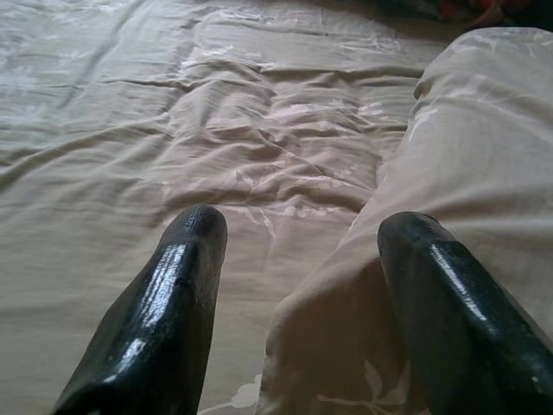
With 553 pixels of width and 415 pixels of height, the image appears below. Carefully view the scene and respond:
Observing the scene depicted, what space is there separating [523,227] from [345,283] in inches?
4.92

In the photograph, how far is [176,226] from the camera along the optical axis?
87mm

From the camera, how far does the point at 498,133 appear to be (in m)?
0.334

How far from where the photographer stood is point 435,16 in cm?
85.9

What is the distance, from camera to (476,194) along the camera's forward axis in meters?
0.257

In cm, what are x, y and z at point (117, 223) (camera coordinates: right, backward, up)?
(-16.2, -34.9, -1.6)

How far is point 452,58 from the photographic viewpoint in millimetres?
510

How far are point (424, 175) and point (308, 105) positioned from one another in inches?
11.93

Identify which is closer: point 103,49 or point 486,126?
point 486,126

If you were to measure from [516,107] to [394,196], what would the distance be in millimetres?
197

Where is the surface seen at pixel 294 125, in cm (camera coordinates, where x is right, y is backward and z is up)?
(2.1, -50.8, 11.9)

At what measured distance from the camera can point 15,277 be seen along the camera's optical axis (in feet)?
0.972

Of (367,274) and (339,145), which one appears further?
(339,145)

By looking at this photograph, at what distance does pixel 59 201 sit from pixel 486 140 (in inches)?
16.88

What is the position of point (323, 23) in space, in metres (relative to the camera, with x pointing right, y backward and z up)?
(0.099, -0.790, 0.419)

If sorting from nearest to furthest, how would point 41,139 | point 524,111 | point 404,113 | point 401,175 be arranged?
1. point 401,175
2. point 524,111
3. point 41,139
4. point 404,113

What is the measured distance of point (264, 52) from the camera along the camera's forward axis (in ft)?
2.191

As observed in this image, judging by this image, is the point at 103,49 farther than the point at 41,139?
Yes

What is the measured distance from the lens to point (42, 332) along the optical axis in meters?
0.266

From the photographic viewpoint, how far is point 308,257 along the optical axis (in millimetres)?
347

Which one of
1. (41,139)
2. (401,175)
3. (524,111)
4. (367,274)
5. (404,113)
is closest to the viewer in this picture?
(367,274)

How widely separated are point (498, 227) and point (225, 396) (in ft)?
0.721

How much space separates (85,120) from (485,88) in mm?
503
